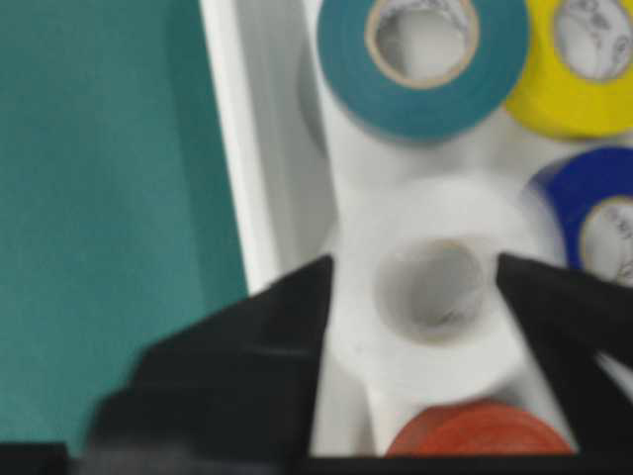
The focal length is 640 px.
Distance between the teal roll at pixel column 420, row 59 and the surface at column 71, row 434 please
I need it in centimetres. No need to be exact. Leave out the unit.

19

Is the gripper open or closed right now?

The gripper is open, with its two dark fingers spread apart on either side of the white roll.

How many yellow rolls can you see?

Just one

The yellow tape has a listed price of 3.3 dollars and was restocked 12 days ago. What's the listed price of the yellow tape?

3.3 dollars

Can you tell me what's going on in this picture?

A dark gripper is reaching toward a blurry white roll inside a white tray or box. Rolls of tape in several other colours sit around it. A plain green surface fills the left side of the view.

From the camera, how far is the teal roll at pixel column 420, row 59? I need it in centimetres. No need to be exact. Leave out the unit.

25

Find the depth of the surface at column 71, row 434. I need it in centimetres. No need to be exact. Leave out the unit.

22

